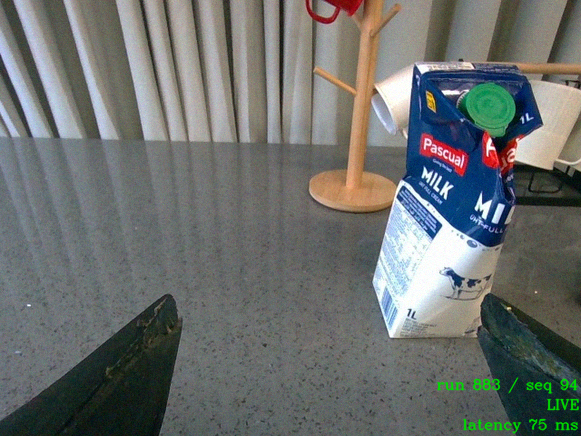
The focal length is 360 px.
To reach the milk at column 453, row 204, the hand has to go right.
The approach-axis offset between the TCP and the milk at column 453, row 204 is 13.0 cm.
